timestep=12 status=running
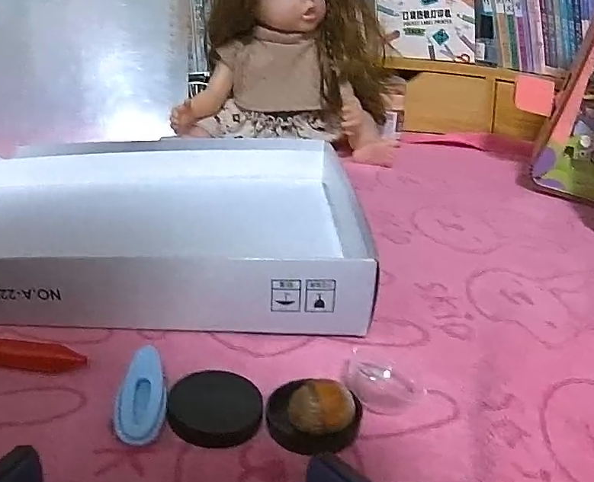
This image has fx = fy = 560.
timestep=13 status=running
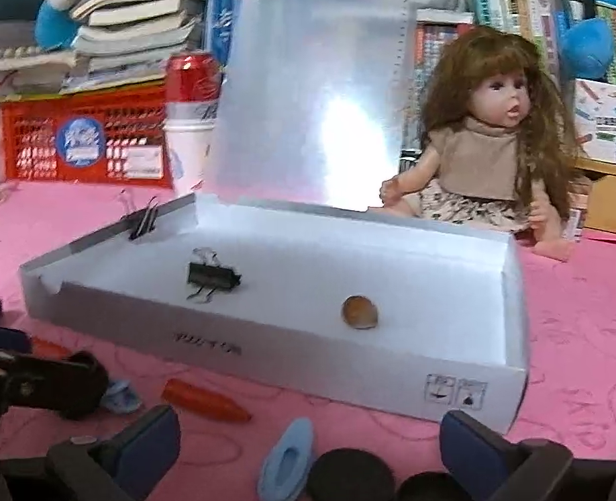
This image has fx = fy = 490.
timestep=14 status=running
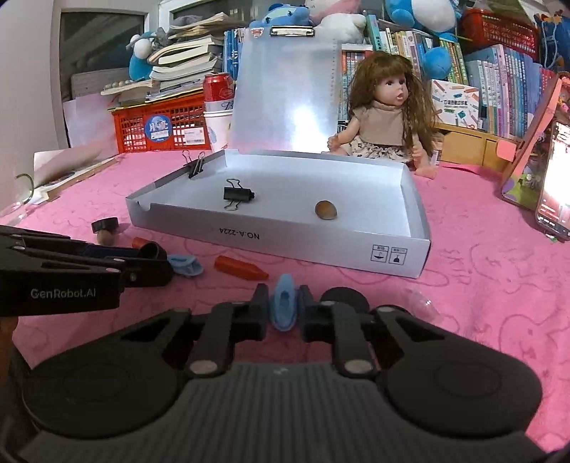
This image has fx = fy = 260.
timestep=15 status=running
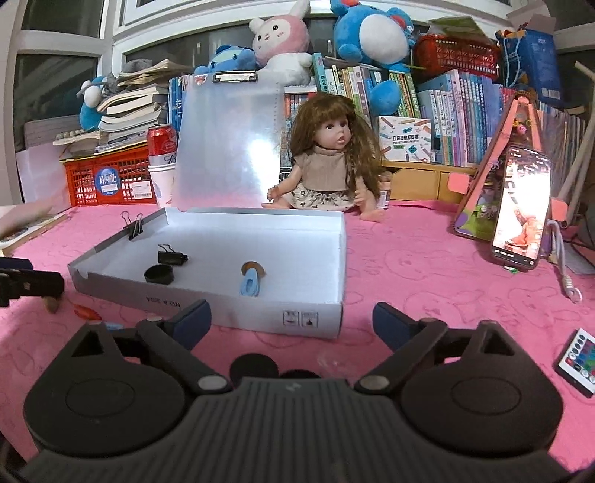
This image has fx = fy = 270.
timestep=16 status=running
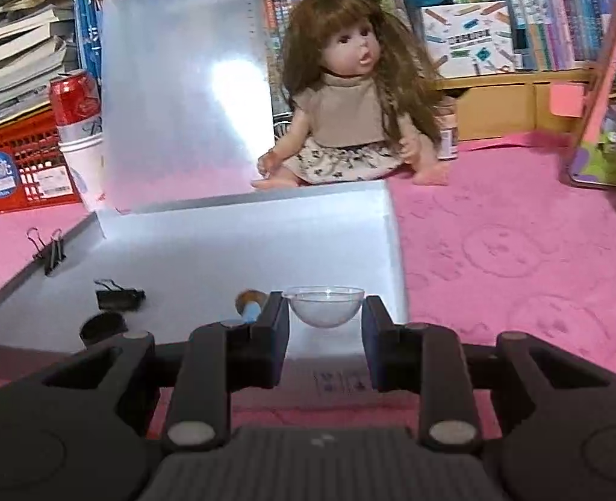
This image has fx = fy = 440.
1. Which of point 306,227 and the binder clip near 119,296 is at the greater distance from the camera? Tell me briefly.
Probably point 306,227.
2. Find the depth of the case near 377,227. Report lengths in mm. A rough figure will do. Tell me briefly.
About 377 millimeters.
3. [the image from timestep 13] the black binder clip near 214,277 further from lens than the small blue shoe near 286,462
yes
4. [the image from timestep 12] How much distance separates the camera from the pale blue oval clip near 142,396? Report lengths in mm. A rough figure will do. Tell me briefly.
Somewhere near 183 millimeters.
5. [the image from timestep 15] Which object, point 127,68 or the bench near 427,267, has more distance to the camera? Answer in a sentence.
The farther one is point 127,68.
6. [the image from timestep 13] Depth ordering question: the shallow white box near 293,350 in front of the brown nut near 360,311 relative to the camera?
yes
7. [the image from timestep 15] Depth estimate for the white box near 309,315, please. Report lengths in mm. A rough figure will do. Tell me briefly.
Depth: 200 millimeters.
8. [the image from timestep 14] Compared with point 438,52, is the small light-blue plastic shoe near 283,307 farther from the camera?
no
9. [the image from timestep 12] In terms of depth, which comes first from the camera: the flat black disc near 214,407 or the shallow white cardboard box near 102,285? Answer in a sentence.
It looks like the flat black disc is nearer.
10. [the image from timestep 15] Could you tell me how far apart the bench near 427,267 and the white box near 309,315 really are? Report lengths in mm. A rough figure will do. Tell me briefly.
Close to 192 millimeters.
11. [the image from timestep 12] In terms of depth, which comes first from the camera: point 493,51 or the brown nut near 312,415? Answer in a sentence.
I'd say the brown nut near 312,415.
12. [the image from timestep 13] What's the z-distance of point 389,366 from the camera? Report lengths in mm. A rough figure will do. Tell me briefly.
215 millimeters or so.
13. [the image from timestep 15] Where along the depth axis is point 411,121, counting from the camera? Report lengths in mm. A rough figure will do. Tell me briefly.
About 517 millimeters from the camera.
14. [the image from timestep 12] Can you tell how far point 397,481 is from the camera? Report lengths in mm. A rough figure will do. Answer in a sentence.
I'd estimate 168 millimeters.
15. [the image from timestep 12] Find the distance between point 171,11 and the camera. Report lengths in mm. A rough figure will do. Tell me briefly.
Maybe 554 millimeters.
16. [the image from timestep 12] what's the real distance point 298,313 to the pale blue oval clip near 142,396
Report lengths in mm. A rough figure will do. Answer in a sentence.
My estimate is 79 millimeters.
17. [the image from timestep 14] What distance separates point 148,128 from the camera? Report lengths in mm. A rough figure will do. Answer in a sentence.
It's roughly 657 millimeters from the lens.
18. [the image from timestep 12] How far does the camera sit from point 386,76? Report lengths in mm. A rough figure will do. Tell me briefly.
About 570 millimeters from the camera.
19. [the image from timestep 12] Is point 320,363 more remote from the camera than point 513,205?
no
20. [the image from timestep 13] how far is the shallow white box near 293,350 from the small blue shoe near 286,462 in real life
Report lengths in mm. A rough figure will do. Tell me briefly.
62 millimeters or so.
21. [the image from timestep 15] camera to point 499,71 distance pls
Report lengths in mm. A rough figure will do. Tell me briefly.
466 millimeters.
